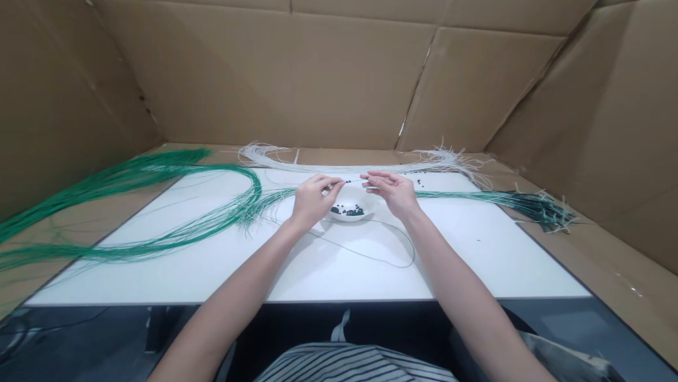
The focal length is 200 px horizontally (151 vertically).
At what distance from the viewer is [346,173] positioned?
0.560m

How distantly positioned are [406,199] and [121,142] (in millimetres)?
736

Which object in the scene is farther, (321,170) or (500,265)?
(321,170)

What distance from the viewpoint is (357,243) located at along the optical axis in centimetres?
37.2

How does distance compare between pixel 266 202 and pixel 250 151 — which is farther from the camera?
pixel 250 151

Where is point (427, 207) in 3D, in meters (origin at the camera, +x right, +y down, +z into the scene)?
(0.200, 0.049, 0.472)

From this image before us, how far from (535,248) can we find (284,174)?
0.566 m

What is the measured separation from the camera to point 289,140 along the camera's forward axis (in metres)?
0.698

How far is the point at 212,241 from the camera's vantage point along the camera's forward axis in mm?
352

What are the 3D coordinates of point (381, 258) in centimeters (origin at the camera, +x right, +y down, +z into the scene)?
(7.0, 14.5, 34.7)

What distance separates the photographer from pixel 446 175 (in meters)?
0.594

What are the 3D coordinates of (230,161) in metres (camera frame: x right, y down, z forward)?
(-0.313, -0.115, 0.583)

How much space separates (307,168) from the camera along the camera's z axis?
580 millimetres

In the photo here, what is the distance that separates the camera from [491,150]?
74.6 centimetres

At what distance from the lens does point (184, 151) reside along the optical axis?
0.585 meters

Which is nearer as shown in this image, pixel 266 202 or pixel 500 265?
pixel 500 265

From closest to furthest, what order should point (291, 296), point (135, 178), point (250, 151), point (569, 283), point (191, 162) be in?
1. point (291, 296)
2. point (569, 283)
3. point (135, 178)
4. point (191, 162)
5. point (250, 151)

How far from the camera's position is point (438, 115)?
63.0 cm

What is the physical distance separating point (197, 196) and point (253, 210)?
15.0cm

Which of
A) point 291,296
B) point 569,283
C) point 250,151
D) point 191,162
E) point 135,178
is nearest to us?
point 291,296

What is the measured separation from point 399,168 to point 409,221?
0.327 metres

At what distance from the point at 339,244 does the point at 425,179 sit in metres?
0.364

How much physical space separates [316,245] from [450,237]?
25.7cm
